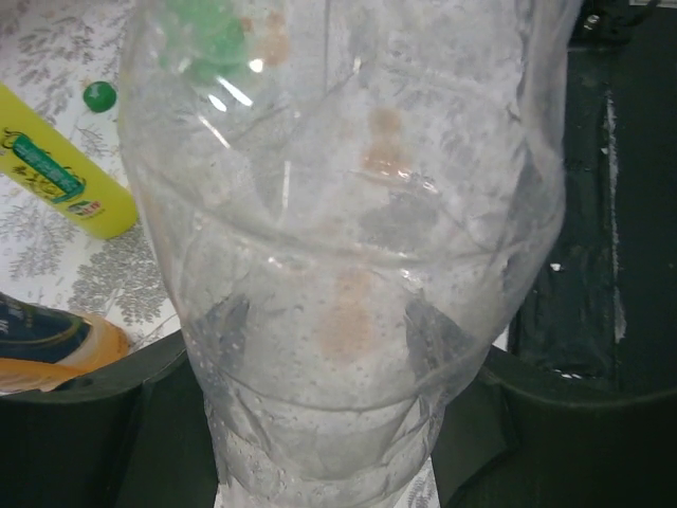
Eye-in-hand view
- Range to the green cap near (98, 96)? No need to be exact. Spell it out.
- Forty centimetres
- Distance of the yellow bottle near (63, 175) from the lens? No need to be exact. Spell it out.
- Twenty-eight centimetres
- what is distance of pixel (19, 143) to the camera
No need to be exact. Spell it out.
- Twenty-five centimetres
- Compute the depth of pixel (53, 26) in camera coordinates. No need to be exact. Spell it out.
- Forty-six centimetres
